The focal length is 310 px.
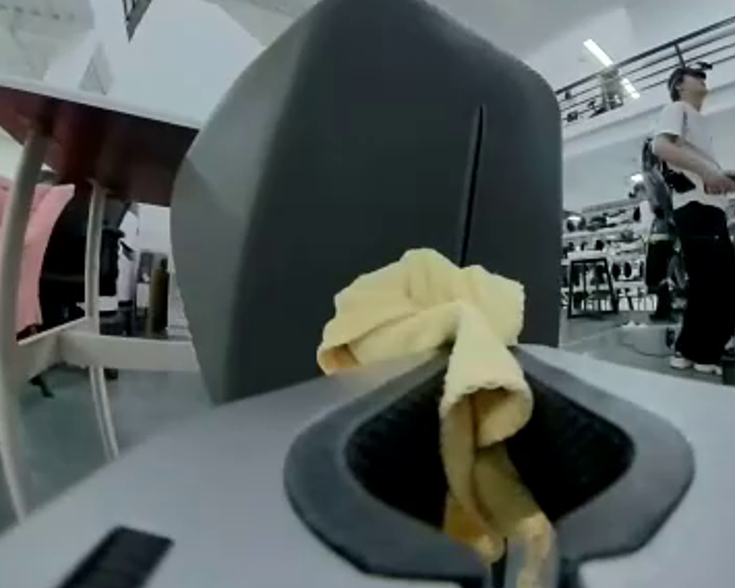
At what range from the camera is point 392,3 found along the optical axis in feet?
0.598

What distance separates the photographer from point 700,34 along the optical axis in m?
1.499

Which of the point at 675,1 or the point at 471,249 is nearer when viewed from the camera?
the point at 471,249

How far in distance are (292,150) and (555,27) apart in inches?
271.36

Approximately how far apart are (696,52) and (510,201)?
5.045 meters

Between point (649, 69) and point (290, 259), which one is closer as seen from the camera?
point (290, 259)

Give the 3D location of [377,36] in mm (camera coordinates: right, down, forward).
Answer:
(-6, -189, 188)

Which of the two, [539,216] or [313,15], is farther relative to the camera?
[539,216]

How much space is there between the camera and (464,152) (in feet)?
0.792

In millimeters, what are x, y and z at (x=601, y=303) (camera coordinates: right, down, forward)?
(3169, 321, 3645)

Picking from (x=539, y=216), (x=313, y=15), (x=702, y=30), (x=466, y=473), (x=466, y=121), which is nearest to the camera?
(x=466, y=473)

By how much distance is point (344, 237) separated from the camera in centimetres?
22.5

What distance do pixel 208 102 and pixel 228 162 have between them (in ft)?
12.224

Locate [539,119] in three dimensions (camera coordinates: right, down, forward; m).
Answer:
(0.183, -0.190, 0.271)

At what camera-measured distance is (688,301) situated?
3.553ft

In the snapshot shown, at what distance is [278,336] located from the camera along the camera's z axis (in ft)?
0.741

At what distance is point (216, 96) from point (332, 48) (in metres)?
3.808

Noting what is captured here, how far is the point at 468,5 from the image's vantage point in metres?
4.034

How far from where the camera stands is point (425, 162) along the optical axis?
0.231m

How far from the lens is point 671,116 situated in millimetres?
840

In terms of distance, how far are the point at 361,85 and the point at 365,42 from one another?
3.5cm

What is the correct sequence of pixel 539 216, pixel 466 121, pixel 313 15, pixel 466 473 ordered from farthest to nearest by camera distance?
pixel 539 216
pixel 466 121
pixel 313 15
pixel 466 473

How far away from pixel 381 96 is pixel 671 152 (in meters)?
1.562
